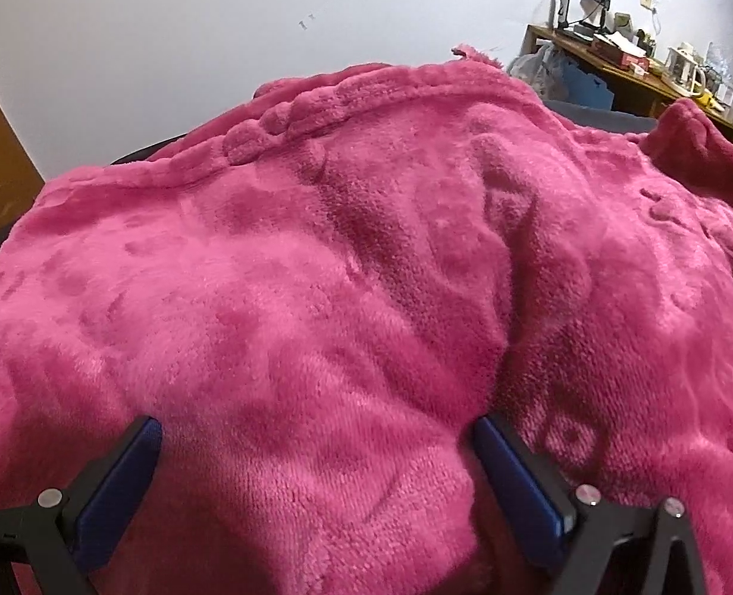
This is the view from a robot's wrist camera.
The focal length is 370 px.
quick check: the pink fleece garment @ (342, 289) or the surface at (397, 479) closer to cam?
surface at (397, 479)
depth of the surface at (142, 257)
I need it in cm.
13.1
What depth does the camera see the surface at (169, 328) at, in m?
0.104
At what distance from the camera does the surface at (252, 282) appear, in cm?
11.8
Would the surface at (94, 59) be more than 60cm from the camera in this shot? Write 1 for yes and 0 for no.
1
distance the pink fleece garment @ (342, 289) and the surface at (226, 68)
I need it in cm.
135.3
